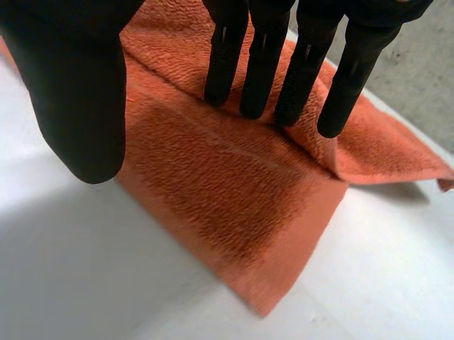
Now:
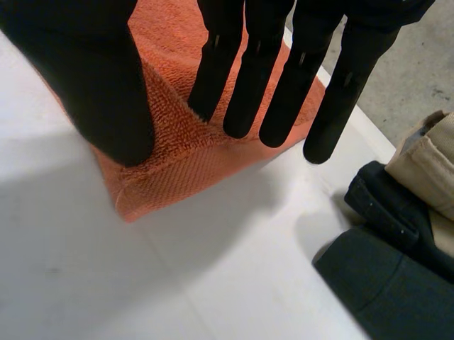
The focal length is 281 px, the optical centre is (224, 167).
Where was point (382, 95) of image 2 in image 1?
[450, 117]
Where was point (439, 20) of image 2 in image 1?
out of view
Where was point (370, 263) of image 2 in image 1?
out of view
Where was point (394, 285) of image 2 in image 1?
out of view
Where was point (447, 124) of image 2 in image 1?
out of view
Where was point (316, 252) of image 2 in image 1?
out of view
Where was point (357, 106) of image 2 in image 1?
[422, 130]
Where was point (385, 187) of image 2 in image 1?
out of view
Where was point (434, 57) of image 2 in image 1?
out of view
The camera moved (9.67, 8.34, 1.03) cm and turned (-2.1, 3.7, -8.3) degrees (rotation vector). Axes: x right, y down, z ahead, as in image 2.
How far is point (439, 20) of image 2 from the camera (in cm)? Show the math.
Match in image 1: out of view, so can't triangulate
Depth ≈ 45.5 cm
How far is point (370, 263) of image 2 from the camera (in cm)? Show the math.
Match in image 1: out of view, so can't triangulate
Depth ≈ 15.4 cm
